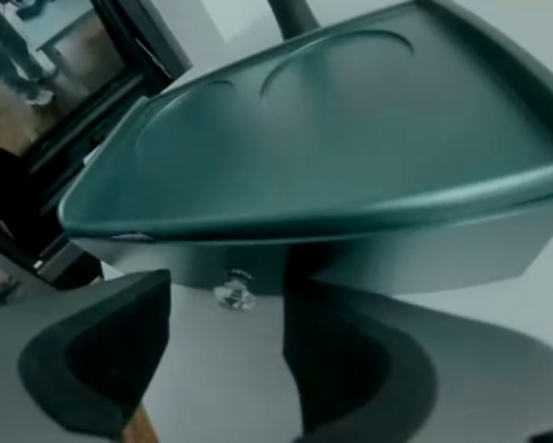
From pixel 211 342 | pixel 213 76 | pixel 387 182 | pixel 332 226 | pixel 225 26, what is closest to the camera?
pixel 387 182

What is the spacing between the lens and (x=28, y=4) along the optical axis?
580 mm

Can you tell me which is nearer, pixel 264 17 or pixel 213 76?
pixel 213 76

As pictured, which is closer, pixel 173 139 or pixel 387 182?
pixel 387 182

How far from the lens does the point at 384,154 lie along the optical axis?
0.302 feet

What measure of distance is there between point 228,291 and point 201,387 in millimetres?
60

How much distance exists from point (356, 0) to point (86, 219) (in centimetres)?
48.0

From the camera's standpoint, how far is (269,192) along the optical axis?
0.089 m

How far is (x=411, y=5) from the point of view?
0.111 m

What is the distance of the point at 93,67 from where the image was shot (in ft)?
3.205

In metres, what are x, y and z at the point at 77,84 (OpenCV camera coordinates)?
(-1.098, -0.717, 1.003)

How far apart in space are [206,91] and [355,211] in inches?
5.39

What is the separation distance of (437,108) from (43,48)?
5.487 ft

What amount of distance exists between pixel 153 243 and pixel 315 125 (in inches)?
3.45

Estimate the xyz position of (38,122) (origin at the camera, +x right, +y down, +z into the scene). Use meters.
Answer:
(-1.416, -0.517, 1.036)

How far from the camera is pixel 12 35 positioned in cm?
66.3

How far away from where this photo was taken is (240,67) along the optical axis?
15.3cm

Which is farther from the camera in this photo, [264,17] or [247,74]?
[264,17]

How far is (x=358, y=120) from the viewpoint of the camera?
0.322 ft

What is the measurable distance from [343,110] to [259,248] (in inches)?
2.76

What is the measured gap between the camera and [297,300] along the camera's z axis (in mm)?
93

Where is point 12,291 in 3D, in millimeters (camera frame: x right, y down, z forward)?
(-1789, 648, 1280)

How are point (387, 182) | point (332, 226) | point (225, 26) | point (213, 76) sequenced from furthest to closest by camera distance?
1. point (225, 26)
2. point (213, 76)
3. point (332, 226)
4. point (387, 182)
